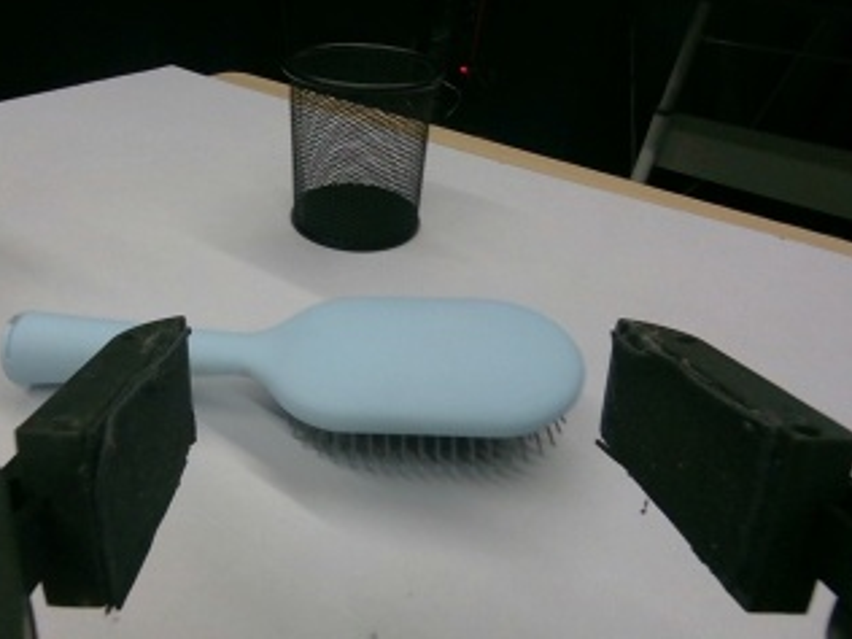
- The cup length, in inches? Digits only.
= 5.0
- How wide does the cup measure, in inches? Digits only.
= 2.9
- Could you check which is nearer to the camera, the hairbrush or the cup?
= hairbrush
